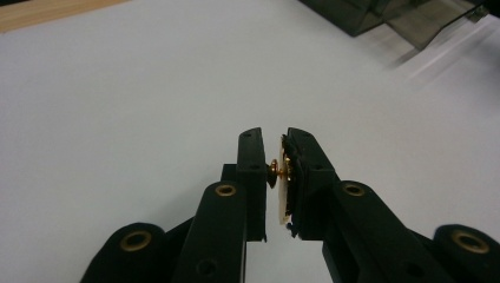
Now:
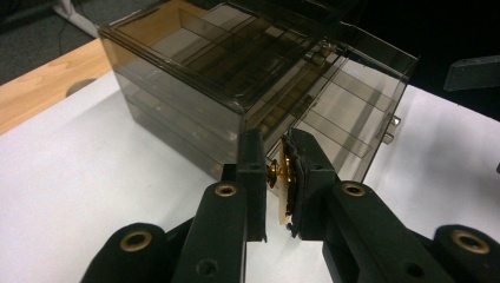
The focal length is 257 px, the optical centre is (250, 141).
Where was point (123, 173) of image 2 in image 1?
[281, 13]
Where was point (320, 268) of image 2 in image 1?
[407, 82]
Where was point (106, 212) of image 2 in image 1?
[272, 26]
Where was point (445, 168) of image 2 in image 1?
out of view
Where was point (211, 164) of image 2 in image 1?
[345, 11]
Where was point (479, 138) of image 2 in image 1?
out of view
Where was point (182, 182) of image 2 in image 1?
[318, 25]
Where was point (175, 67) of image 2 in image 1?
out of view
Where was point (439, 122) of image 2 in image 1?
out of view
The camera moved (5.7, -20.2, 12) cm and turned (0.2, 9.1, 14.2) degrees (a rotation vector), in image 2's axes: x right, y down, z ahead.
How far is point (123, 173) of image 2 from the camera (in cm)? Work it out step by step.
In image 1: (281, 13)
Lens distortion: small
With the camera's turn undone = (281, 13) rotated by (-0.2, -9.1, -14.2) degrees = (208, 15)
Shift in y = 15 - 173 = -158 px
Pixels from centre = 15 - 141 = -126 px
Depth = (focal length × move down - pixels from centre × move ahead) / shift = (257 × (-20.2) - (-126) × 12) / (-158) = (-5191.4 - (-1512)) / (-158) = -3679.4 / (-158) = 23.3 cm
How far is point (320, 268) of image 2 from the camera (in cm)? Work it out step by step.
In image 1: (407, 82)
Lens distortion: small
With the camera's turn undone = (407, 82) rotated by (-0.2, -9.1, -14.2) degrees = (339, 58)
Shift in y = 58 - 268 = -210 px
Pixels from centre = 58 - 141 = -83 px
Depth = (focal length × move down - pixels from centre × move ahead) / shift = (257 × (-20.2) - (-83) × 12) / (-210) = (-5191.4 - (-996)) / (-210) = -4195.4 / (-210) = 20.0 cm
